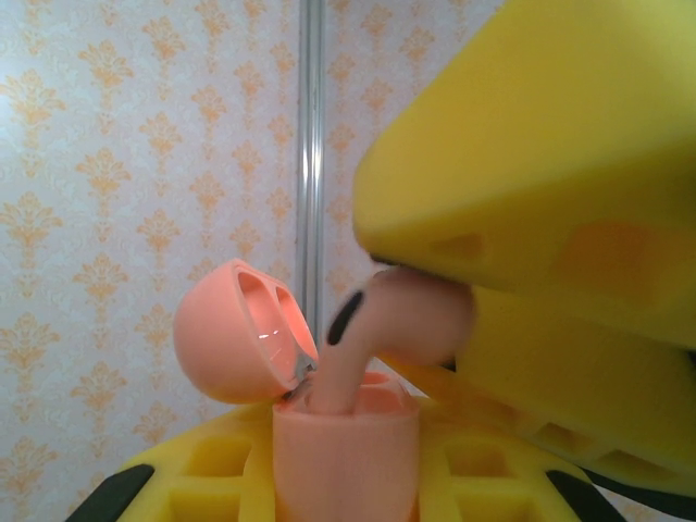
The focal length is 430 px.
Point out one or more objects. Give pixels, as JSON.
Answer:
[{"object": "salmon earbud", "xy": [405, 315]}]

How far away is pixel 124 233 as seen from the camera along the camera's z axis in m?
0.504

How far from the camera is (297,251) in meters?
0.746

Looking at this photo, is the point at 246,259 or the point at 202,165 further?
the point at 246,259

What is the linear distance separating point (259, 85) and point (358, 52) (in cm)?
18.1

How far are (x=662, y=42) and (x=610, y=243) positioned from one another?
0.017m

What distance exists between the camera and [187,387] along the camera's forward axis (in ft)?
1.884

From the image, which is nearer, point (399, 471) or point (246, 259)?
point (399, 471)

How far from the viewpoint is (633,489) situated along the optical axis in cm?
7.5

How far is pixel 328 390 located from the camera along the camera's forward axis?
5.8 centimetres

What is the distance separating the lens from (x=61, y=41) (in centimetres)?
44.8

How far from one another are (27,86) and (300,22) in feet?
1.558

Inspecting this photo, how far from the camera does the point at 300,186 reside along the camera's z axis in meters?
0.745

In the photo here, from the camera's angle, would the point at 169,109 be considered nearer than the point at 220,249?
Yes

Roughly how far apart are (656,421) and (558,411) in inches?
0.60

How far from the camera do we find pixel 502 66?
41 mm

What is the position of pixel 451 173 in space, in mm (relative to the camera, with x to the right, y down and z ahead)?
(11, -9, 41)

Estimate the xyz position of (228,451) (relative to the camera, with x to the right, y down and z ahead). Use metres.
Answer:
(-0.018, 0.031, 0.068)
